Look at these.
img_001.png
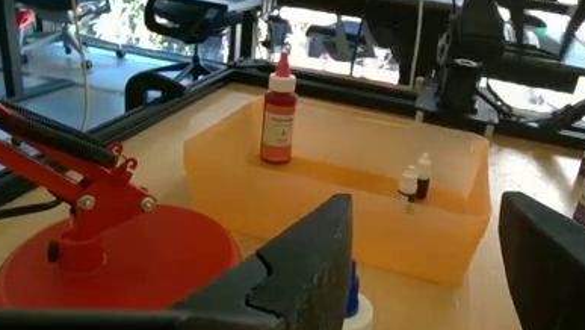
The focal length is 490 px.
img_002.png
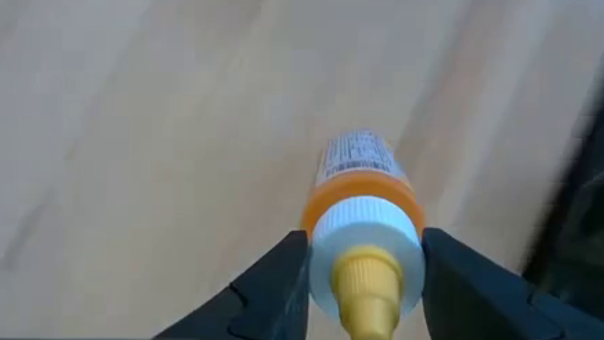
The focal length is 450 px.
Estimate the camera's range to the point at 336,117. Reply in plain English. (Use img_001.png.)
Roughly 55.8cm from the viewpoint.
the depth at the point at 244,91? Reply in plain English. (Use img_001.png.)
Roughly 78.4cm from the viewpoint.
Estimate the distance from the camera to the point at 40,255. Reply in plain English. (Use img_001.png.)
It's about 33.5cm away.
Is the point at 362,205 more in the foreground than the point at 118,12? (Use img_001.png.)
Yes
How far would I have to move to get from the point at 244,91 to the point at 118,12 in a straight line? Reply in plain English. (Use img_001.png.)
308.8cm
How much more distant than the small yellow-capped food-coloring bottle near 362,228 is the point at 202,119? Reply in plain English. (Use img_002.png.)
It's 12.1cm deeper.
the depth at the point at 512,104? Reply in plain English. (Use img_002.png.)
It's 24.3cm away.
